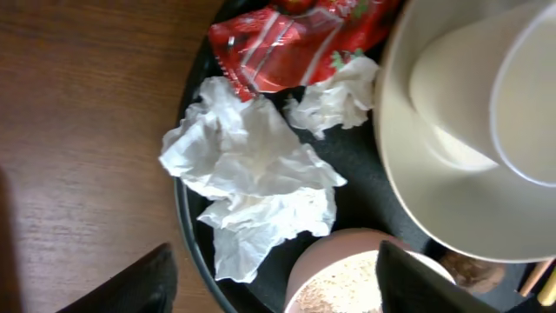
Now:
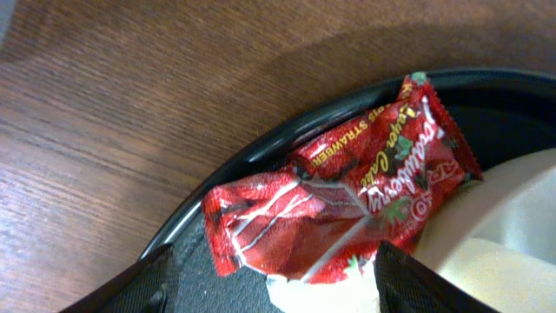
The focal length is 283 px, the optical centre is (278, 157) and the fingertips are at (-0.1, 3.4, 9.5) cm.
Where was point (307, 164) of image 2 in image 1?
[286, 3]
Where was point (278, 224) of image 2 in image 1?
[273, 51]
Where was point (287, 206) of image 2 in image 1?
[277, 36]
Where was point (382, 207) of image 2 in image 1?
[351, 10]
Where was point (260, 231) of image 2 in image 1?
[261, 59]
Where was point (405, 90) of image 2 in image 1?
out of view
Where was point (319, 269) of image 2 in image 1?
[313, 72]
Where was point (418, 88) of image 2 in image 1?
out of view
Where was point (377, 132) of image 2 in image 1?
out of view
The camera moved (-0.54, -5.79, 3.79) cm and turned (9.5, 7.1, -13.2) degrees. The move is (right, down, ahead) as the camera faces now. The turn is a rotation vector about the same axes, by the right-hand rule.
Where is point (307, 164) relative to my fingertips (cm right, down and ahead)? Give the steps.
Match in image 1: (286, 3)
Lens distortion: small
With the camera's turn undone = (286, 3) rotated by (-9.5, -7.1, 13.2) degrees = (279, 61)
Disparity in y = 61 − 164 = -103 px
Pixels from centre = 61 − 157 = -96 px
Depth = (focal length × move down − pixels from centre × move ahead) ÷ disparity = (283 × (-5.79) − (-96) × 3.79) ÷ (-103) = (-1638.57 − (-363.84)) ÷ (-103) = -1274.73 ÷ (-103) = 12.4 cm
Right of the camera = (x − centre x) × depth ÷ focal length = (307 − 278) × 12.4 ÷ 283 = 1.3 cm
Down from the camera = (y − centre y) × depth ÷ focal length = (164 − 157) × 12.4 ÷ 283 = 0.3 cm
Offset = (right, down, depth) − fingertips = (1.3, 0.3, 12.4) − (-0.1, 3.4, 9.5) = (1.4, -3.1, 2.9) cm
Between the fingers? no
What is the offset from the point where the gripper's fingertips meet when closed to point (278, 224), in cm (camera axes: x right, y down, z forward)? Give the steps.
Match in image 1: (273, 51)
Lens distortion: small
With the camera's turn undone = (273, 51) rotated by (-9.5, -7.1, 13.2) degrees = (257, 99)
Disparity in y = 99 − 224 = -125 px
Pixels from centre = 99 − 157 = -58 px
Depth = (focal length × move down − pixels from centre × move ahead) ÷ disparity = (283 × (-5.79) − (-58) × 3.79) ÷ (-125) = (-1638.57 − (-219.82)) ÷ (-125) = -1418.75 ÷ (-125) = 11.3 cm
Right of the camera = (x − centre x) × depth ÷ focal length = (278 − 278) × 11.3 ÷ 283 = 0.0 cm
Down from the camera = (y − centre y) × depth ÷ focal length = (224 − 157) × 11.3 ÷ 283 = 2.7 cm
Offset = (right, down, depth) − fingertips = (0.0, 2.7, 11.3) − (-0.1, 3.4, 9.5) = (0.1, -0.7, 1.8) cm
Between the fingers? no
